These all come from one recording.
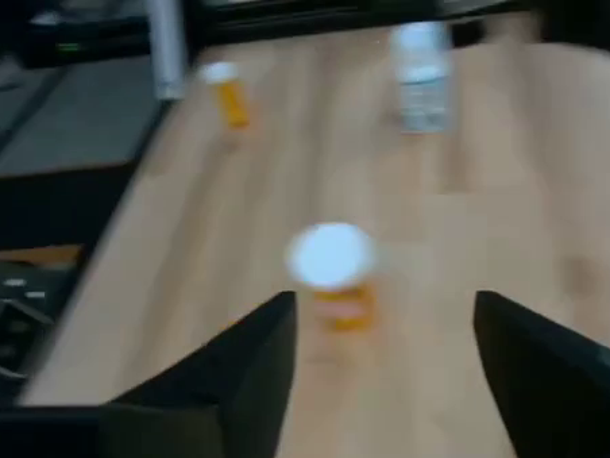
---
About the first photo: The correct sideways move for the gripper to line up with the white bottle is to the right.
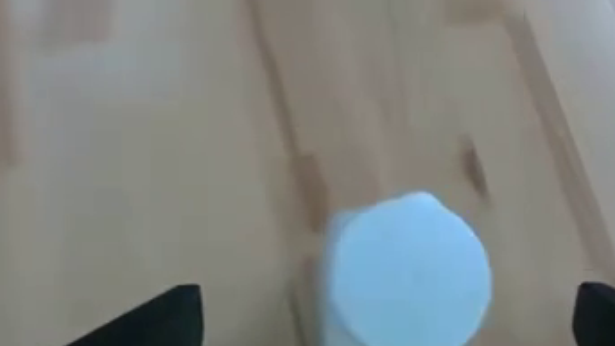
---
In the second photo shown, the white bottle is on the right.
